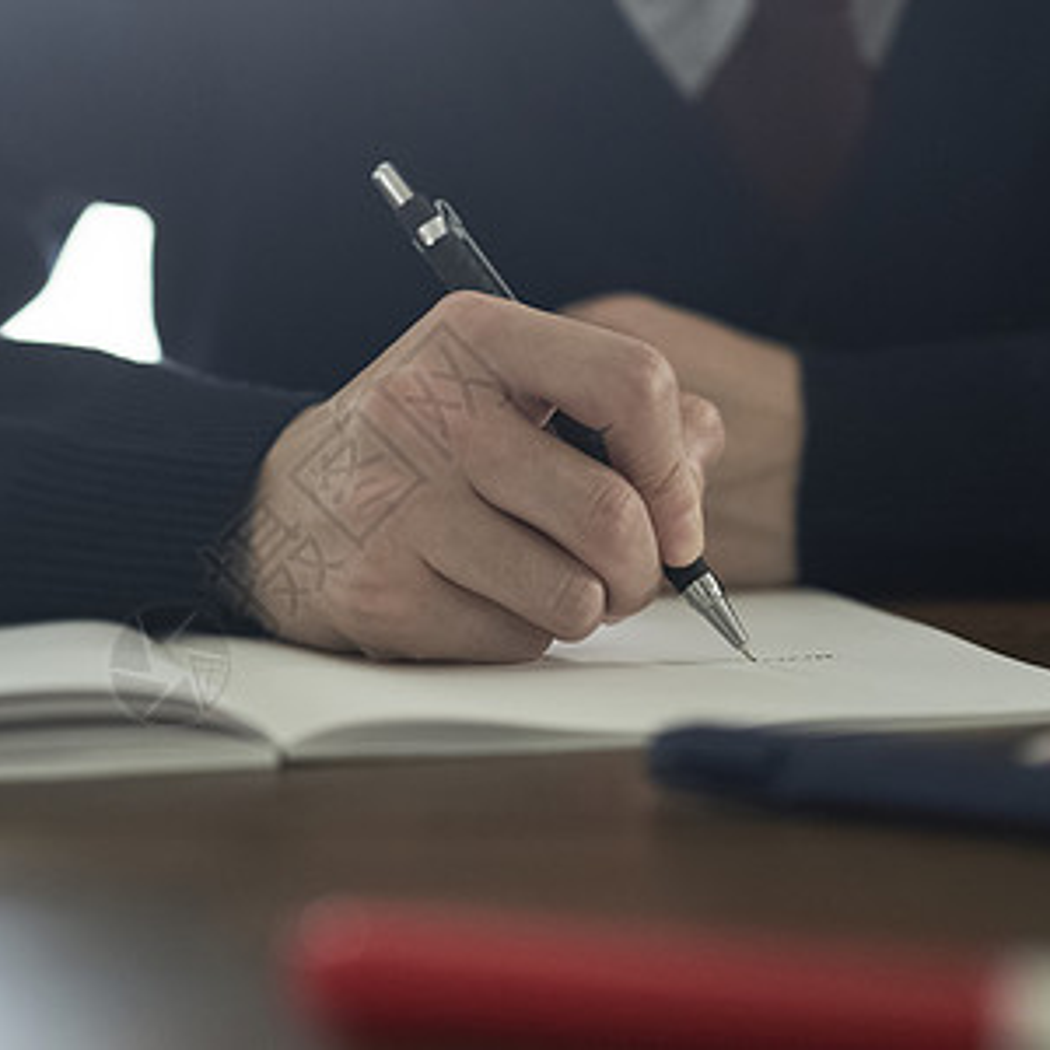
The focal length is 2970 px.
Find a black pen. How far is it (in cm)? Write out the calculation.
Position in the image: (484, 278)
Opposite edges: (383, 162), (750, 656)
Apparent span = sqrt((750 - 383)^2 + (656 - 162)^2) = 615 px
Actual span: about 15.1 cm
Distance = focal length * actual span / apparent span = 2970 * 15.1 / 615 = 72.9 cm
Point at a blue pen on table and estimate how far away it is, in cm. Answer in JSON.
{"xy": [999, 796], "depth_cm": 49.8}
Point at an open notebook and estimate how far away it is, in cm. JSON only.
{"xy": [103, 705], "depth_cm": 58.7}
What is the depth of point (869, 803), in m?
0.51
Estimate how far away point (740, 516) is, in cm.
83.8
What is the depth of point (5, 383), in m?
0.79
